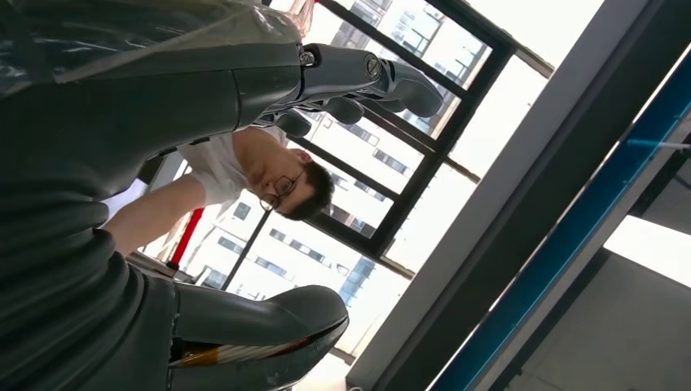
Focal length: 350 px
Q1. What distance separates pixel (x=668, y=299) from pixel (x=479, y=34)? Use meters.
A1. 1.65 m

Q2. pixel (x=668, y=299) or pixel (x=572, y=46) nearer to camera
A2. Pixel (x=668, y=299)

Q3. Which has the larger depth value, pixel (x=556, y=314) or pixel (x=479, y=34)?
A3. Pixel (x=479, y=34)

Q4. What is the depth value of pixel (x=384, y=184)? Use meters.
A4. 2.30 m

